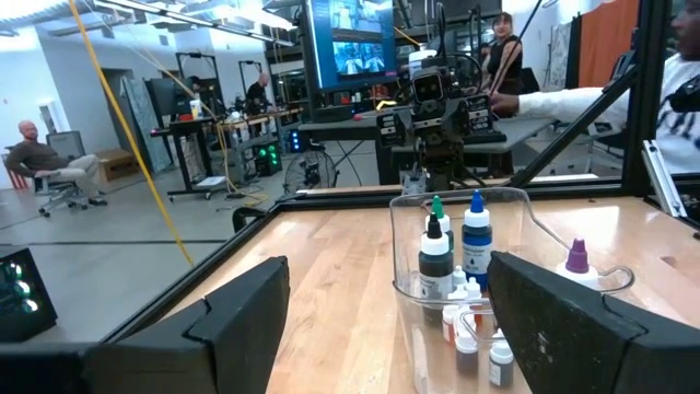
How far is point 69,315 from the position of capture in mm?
2113

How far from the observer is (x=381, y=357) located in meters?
0.34

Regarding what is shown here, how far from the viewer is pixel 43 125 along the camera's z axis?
472.9cm

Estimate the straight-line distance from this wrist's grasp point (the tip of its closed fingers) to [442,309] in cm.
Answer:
16.6

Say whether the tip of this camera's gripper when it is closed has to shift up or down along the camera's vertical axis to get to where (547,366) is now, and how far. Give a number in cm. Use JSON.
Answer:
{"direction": "down", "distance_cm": 1.8}

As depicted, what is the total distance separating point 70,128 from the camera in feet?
16.31

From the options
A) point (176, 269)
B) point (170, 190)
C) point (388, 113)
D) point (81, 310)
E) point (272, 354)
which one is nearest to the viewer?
point (272, 354)

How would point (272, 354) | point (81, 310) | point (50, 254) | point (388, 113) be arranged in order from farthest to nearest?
1. point (50, 254)
2. point (81, 310)
3. point (388, 113)
4. point (272, 354)

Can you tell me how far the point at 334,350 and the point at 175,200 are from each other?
462.6 cm

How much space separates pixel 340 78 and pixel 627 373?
137.1cm

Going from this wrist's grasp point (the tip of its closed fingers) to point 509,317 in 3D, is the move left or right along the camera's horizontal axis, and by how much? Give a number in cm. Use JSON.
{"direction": "right", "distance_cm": 3.1}

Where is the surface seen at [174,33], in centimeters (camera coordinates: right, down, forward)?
(-253.1, -237.0, 497.6)

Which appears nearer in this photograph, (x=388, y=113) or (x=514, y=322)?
(x=514, y=322)

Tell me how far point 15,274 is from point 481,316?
8.429 ft

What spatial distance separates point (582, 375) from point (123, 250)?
362.5 cm

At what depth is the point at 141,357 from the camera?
1.73 inches

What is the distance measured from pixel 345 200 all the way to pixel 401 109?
0.28m

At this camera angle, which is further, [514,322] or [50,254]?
[50,254]

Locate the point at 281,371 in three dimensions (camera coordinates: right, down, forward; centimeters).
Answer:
(-6.8, 16.3, 33.7)

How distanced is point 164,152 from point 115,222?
1.88 meters

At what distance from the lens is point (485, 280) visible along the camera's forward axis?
1.302 feet

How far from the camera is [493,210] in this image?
473mm

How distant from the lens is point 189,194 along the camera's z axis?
15.121ft

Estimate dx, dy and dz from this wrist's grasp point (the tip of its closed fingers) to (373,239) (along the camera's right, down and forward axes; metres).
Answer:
(0.025, 0.047, 0.497)

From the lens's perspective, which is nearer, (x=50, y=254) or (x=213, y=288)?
(x=213, y=288)

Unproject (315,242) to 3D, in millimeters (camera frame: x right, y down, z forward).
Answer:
(-66, 74, 626)

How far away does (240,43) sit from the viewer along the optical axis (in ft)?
16.65
